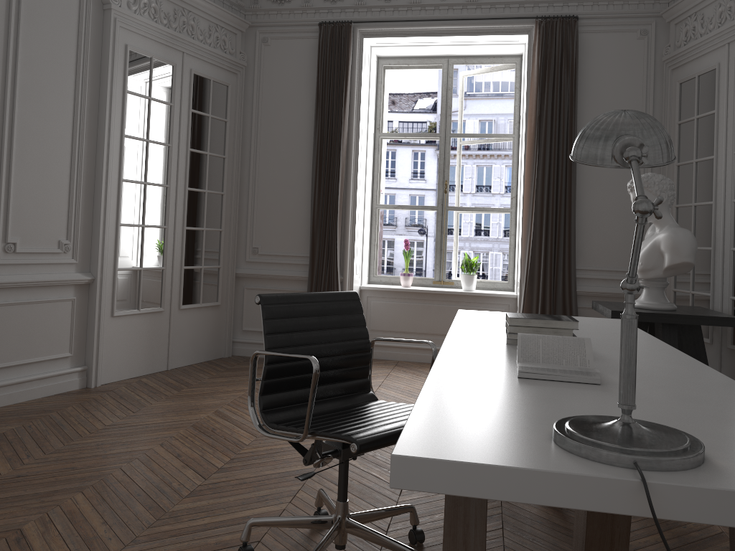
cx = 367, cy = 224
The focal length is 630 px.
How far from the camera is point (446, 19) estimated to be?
5.72 m

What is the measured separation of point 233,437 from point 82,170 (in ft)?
7.31

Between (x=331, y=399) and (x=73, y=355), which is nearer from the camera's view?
(x=331, y=399)

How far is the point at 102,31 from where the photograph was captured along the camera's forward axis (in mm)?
4605

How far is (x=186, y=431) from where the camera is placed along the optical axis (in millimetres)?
3607

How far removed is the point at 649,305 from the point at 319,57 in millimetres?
3526

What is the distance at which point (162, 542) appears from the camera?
2305 mm

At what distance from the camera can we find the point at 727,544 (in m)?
2.47

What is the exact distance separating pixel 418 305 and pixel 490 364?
4.04m

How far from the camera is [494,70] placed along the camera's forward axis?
6.57m

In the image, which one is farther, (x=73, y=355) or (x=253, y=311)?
(x=253, y=311)

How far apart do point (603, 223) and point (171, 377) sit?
12.4 feet

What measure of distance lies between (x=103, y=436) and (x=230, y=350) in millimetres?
2431

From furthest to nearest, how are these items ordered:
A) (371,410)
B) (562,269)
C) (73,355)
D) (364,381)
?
(562,269) > (73,355) > (364,381) > (371,410)

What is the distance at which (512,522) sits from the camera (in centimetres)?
259

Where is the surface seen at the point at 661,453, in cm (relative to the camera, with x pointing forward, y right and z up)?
(111, 51, -40)

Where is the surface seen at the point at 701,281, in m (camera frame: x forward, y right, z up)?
(4.70, 2.47, -0.43)

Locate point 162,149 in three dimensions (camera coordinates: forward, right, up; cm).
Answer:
(510, -165, 60)

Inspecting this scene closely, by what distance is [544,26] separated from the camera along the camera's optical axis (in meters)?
5.45

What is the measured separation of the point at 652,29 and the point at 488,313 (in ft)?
10.9

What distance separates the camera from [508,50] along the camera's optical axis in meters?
6.10

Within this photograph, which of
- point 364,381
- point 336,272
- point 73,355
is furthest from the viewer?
point 336,272
